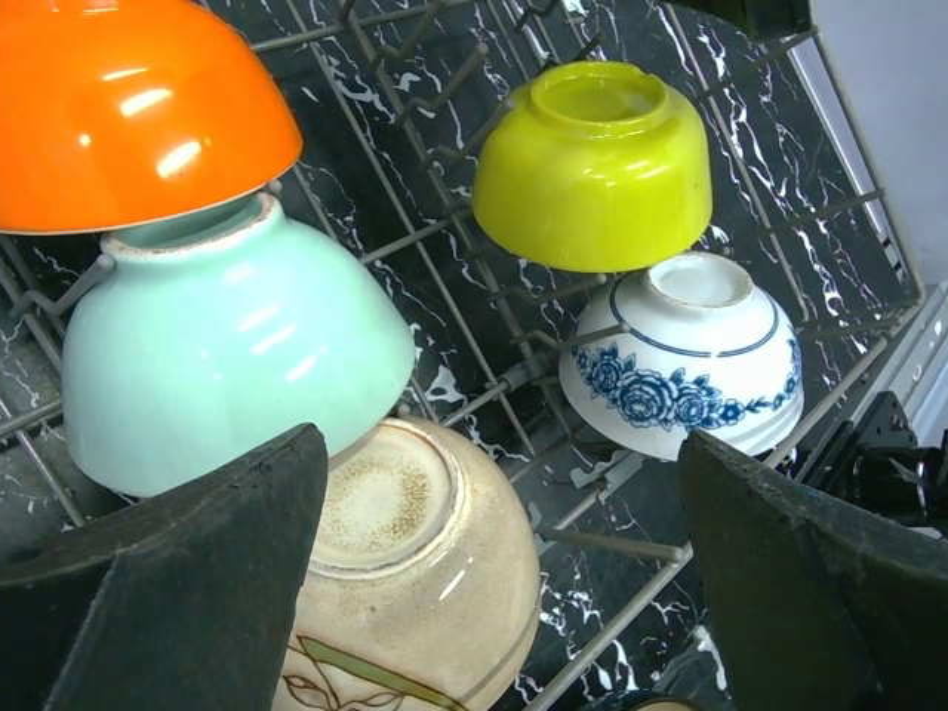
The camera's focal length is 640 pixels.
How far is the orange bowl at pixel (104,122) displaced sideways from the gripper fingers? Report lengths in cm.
Should be 11.2 cm left.

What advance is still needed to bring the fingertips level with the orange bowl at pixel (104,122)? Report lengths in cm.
Around 8.4 cm to go.

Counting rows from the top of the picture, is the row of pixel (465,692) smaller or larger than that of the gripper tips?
The row number is larger for pixel (465,692).

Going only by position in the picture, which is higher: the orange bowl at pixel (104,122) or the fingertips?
The orange bowl at pixel (104,122) is higher in the picture.

